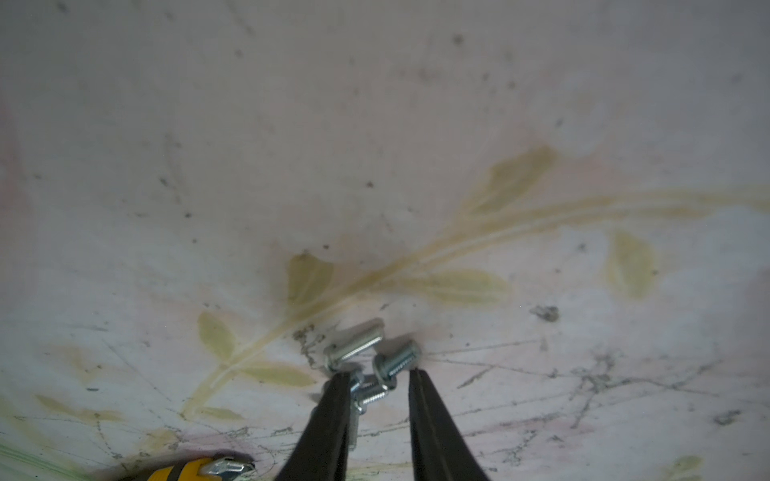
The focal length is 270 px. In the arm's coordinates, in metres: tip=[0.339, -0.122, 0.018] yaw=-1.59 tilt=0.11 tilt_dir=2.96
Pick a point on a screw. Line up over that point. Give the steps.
Screw: at (391, 364)
Going straight down, the gripper lands at: (380, 383)
Offset right in the picture ~ 0.004 m
Offset up in the picture ~ 0.009 m
Picture right, in the arm's axes = (cos(yaw), sin(yaw)) = (cos(-1.59), sin(-1.59)) = (-0.019, -1.000)
Picture up, in the arm's axes = (-sin(yaw), cos(yaw)) = (1.000, -0.019)
Move = offset right * picture right + offset up * picture up = 0.004 * (-0.019, -1.000) + 0.009 * (1.000, -0.019) = (0.009, -0.004) m
Target = tip + move = (0.339, -0.122) + (0.009, -0.004) = (0.348, -0.126) m
Length of the move = sqrt(0.009**2 + (-0.004)**2) = 0.010 m
Lined up to begin with (within 0.02 m)? 0.010 < 0.02, so yes
